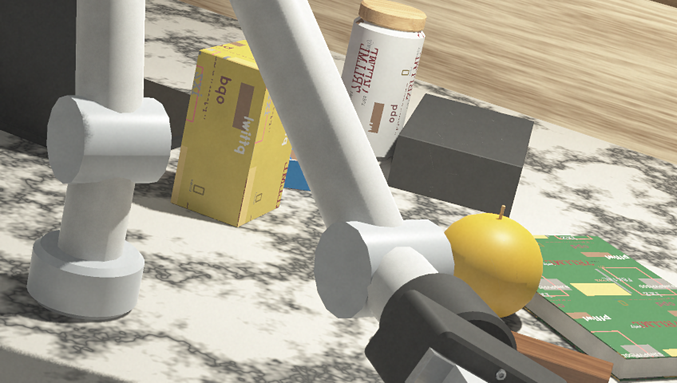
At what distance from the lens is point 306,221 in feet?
3.65

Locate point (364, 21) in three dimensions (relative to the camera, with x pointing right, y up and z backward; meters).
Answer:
(0.024, 0.159, -1.285)

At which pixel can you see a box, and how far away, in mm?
[231,140], 1051 mm

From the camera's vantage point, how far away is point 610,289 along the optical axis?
1.06 meters

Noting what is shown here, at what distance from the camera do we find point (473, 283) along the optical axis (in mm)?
963

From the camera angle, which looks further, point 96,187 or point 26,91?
point 26,91

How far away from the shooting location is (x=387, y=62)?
1.28m

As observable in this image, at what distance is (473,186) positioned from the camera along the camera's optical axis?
4.047 ft

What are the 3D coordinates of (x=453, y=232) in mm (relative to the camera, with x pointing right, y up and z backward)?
(82, -29, -982)

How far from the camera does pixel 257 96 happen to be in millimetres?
1034

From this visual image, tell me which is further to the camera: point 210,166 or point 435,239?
point 210,166

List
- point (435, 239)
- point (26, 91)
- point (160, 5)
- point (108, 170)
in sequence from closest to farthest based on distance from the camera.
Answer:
1. point (435, 239)
2. point (108, 170)
3. point (26, 91)
4. point (160, 5)

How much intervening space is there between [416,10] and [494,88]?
1.180ft

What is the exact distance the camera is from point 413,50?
1286 millimetres

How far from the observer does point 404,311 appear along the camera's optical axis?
628 millimetres

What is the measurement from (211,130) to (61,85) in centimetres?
14.6

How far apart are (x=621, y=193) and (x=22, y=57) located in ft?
2.03

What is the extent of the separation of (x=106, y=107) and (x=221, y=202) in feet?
0.82
